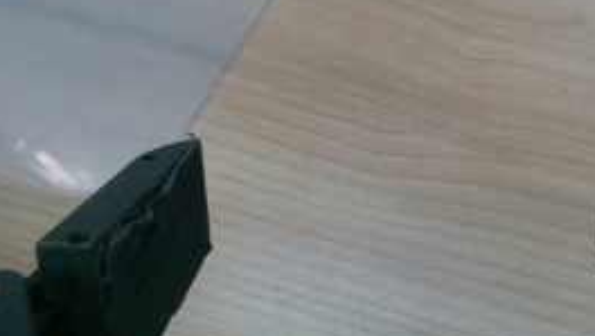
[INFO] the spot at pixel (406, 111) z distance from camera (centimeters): 19.0
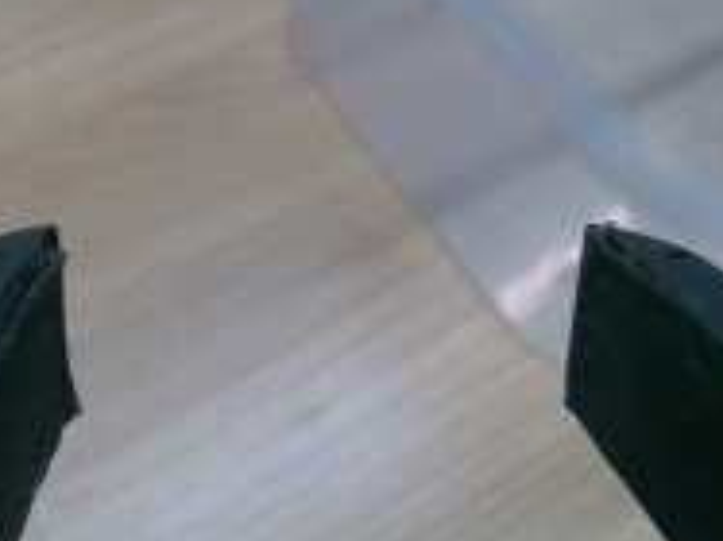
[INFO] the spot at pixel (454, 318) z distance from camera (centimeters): 25.7
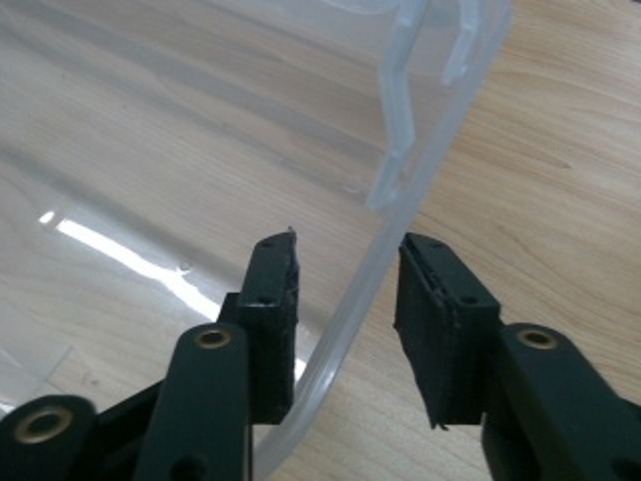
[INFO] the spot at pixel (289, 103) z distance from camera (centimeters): 24.4
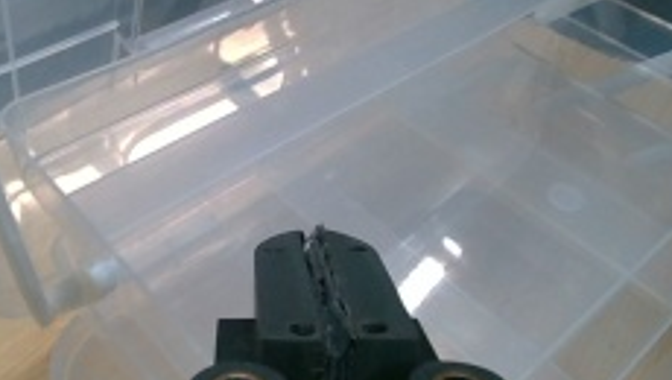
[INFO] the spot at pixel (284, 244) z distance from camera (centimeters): 12.6
